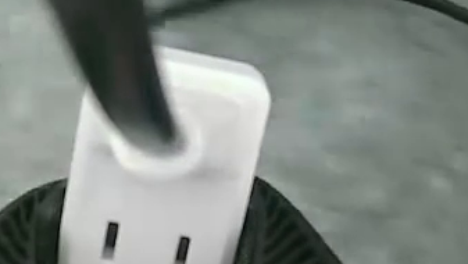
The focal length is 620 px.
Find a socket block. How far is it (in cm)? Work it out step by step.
Position in the image: (163, 239)
Edges: (67, 185), (242, 222)
Size in pixels = √((242 - 67)² + (222 - 185)²) = 179 px
Actual size ≈ 3.3 cm
Depth = focal length · actual size / size in pixels = 620 · 3.3 / 179 = 11.4 cm
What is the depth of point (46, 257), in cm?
11.3
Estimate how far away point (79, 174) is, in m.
0.11
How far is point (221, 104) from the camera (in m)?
0.11
